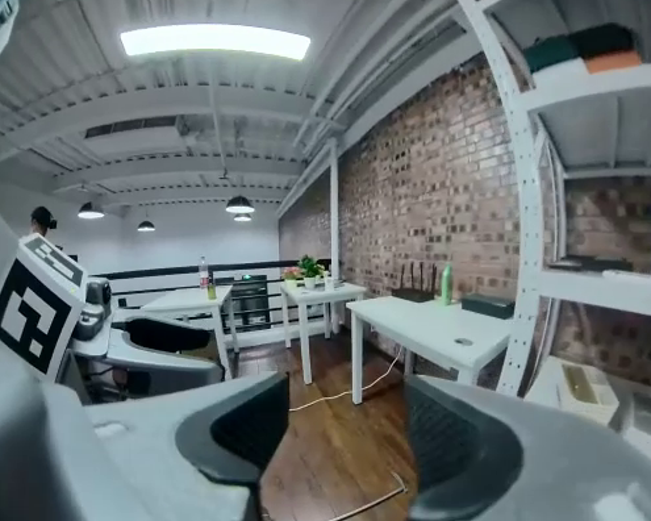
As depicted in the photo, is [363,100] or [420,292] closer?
[420,292]

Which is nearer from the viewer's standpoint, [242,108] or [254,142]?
[242,108]

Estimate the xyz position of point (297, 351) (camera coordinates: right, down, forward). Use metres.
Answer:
(-0.312, 0.982, 2.014)

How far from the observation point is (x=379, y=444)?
0.813 metres

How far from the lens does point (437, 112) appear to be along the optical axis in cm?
109.2

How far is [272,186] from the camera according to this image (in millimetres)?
5406

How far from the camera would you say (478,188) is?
35.77 inches

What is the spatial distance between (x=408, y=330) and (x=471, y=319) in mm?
337

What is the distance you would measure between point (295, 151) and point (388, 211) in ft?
8.784

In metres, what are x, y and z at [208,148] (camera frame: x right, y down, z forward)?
(-2.084, -1.995, 3.077)

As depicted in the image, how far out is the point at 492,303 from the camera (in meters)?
0.728

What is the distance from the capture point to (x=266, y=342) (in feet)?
7.419

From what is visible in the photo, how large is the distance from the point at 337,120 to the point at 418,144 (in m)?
1.364

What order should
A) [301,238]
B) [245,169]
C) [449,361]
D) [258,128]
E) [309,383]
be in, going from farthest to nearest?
[301,238] → [245,169] → [258,128] → [309,383] → [449,361]

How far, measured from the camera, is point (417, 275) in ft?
4.506

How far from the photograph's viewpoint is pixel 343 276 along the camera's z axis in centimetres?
252.5

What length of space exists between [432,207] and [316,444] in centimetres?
165.0
